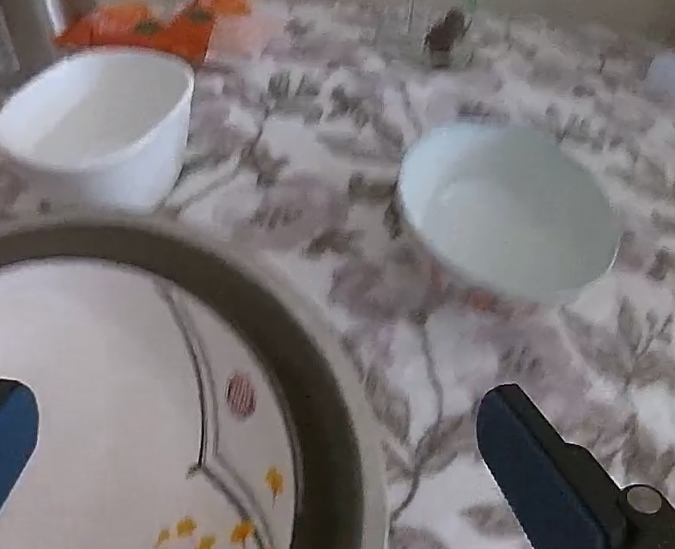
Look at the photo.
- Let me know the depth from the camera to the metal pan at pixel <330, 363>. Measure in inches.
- The camera is separated from the metal pan at pixel <330, 363> by 6.9 inches.
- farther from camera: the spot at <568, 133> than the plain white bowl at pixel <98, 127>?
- yep
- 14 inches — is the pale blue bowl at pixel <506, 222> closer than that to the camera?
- yep
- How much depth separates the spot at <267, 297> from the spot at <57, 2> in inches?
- Seen from the camera, the spot at <57, 2> lies further off than the spot at <267, 297> by about 5.9 inches.
